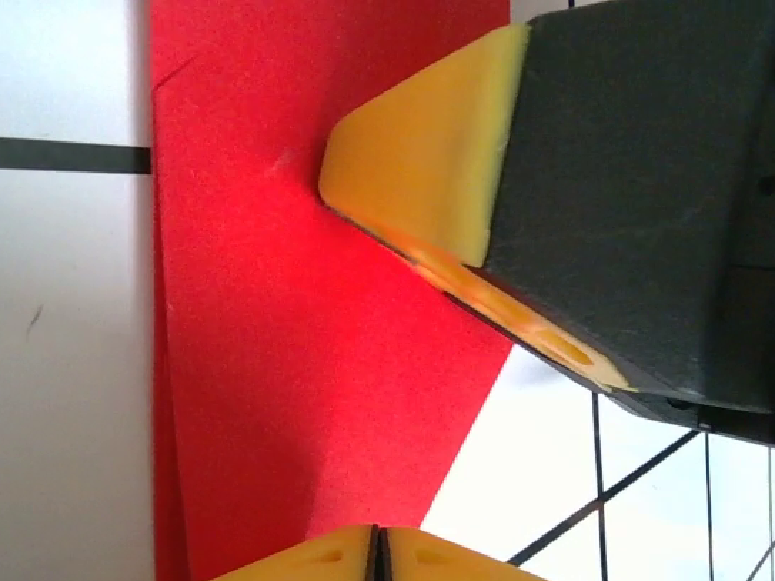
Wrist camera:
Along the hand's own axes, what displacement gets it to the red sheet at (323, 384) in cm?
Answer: 1.1 cm to the left, 1.8 cm up, 2.4 cm forward
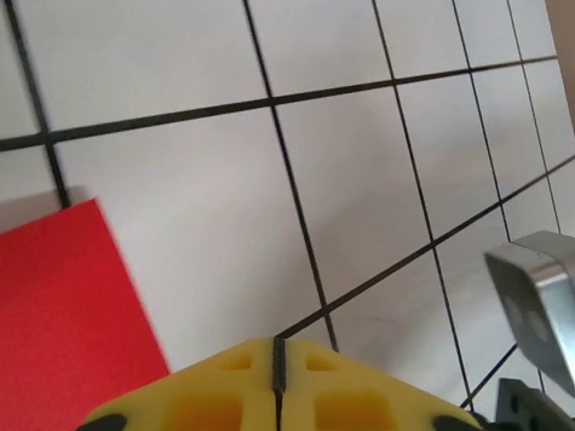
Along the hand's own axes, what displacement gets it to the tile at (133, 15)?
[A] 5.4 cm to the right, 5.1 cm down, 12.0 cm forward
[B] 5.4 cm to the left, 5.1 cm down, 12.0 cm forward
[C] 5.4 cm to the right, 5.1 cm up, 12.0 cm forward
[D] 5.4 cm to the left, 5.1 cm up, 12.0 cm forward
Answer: [D]
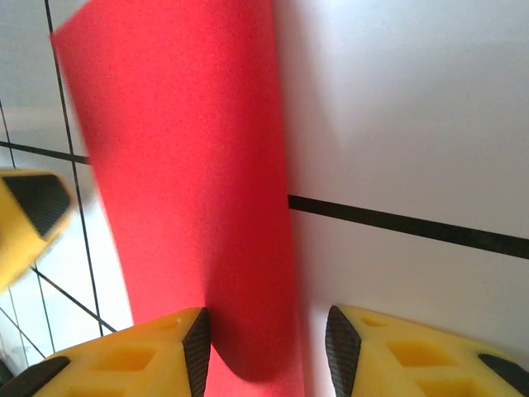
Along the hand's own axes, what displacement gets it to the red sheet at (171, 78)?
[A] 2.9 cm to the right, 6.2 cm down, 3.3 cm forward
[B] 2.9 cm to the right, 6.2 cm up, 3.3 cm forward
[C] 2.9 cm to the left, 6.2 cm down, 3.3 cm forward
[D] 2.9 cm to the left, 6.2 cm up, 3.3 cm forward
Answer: [D]
